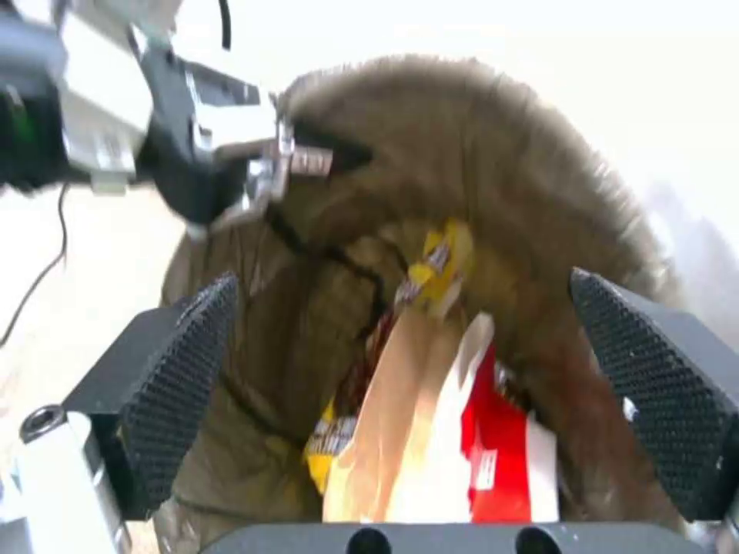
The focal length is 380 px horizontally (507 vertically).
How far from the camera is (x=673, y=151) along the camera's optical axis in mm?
257

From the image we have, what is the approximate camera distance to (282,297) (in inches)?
12.02

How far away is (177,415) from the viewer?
83mm

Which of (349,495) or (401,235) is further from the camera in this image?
(401,235)

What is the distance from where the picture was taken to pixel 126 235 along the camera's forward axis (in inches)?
30.47

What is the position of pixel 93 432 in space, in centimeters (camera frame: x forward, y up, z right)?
(6.5, -2.1, -4.9)

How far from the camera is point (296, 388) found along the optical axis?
0.337 metres

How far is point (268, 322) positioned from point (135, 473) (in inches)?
9.09

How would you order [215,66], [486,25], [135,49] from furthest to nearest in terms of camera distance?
[486,25]
[215,66]
[135,49]

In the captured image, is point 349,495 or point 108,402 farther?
point 349,495

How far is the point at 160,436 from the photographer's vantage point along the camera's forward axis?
7.7cm

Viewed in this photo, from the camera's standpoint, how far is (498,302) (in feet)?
0.969

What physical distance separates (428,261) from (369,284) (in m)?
0.076

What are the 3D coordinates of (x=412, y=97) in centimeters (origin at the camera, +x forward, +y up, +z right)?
(20.2, 7.3, 2.2)

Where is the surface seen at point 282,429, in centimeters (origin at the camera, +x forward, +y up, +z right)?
(31.5, -9.7, -7.5)

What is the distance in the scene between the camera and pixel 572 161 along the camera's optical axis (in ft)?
0.558

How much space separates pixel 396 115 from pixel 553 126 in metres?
0.085

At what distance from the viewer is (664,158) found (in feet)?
0.857

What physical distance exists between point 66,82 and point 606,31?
32.8cm

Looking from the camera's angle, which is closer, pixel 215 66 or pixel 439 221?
pixel 215 66

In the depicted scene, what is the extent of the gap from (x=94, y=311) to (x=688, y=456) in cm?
89.8

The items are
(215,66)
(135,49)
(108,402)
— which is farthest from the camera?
(215,66)

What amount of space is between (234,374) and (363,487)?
0.114 m
